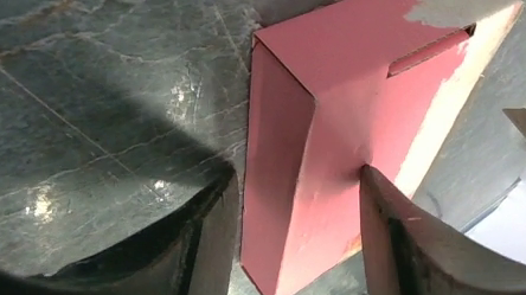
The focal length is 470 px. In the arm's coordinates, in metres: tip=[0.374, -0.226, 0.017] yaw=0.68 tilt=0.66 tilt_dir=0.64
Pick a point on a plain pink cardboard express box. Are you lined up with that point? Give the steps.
Plain pink cardboard express box: pixel (350, 74)
Spot straight below the gripper: (293, 180)
Error right in the picture ≈ 0.007 m
Error up in the picture ≈ 0.053 m
Picture right, in the arm's axes = (cos(yaw), sin(yaw)) = (cos(0.68), sin(0.68)) = (0.778, 0.629)
Picture up, in the arm's axes = (-sin(yaw), cos(yaw)) = (-0.629, 0.778)
Move = error right * picture right + error up * picture up = 0.007 * (0.778, 0.629) + 0.053 * (-0.629, 0.778) = (-0.028, 0.046) m
Target = tip + move = (0.374, -0.226) + (-0.028, 0.046) = (0.346, -0.180) m
Length of the move = sqrt((-0.028)^2 + 0.046^2) = 0.054 m
Lined up (within 0.02 m)? 0.054 >= 0.02, so no
